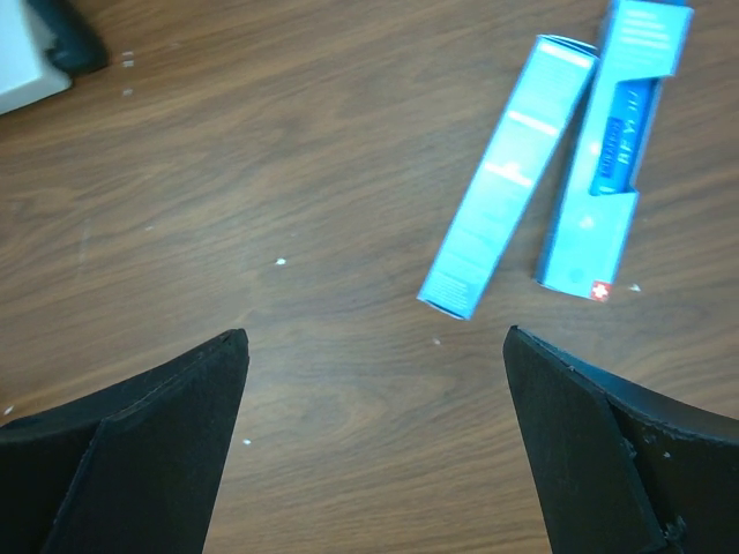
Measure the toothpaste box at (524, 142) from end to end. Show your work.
True span ≈ 16.0 cm
Opposite edges: (446, 311), (572, 40)
Apparent span = √((572 − 446)² + (311 − 40)²) = 299 px
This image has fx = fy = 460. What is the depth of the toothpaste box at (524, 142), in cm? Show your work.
Depth = focal length × true span ÷ apparent span = 460 × 16.0 ÷ 299 = 24.6 cm
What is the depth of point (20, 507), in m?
0.059
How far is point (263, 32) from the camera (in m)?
0.300
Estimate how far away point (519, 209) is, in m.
0.251
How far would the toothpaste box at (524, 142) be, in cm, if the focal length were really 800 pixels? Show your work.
Depth = focal length × true span ÷ apparent span = 800 × 16.0 ÷ 299 = 42.8 cm
